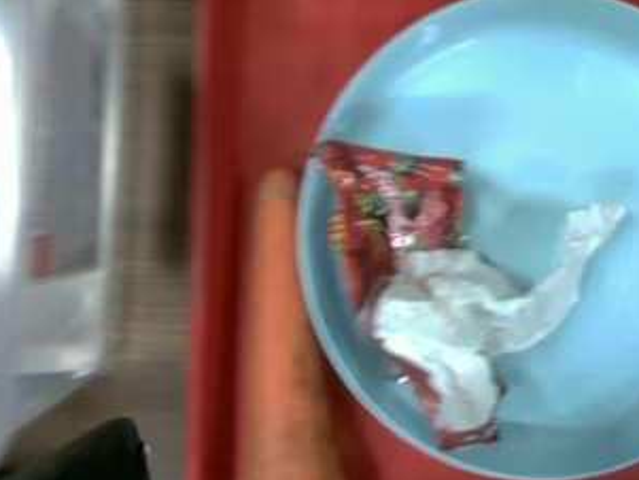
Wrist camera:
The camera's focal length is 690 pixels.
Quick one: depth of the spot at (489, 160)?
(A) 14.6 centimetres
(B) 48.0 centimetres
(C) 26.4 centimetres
C
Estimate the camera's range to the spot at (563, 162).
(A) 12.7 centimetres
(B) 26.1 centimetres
B
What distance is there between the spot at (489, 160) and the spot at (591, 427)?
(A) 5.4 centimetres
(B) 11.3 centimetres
B
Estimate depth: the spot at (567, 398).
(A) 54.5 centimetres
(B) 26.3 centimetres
B
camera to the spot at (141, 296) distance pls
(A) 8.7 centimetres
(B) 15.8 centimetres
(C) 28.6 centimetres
C
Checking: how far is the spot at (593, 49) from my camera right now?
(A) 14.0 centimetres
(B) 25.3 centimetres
B
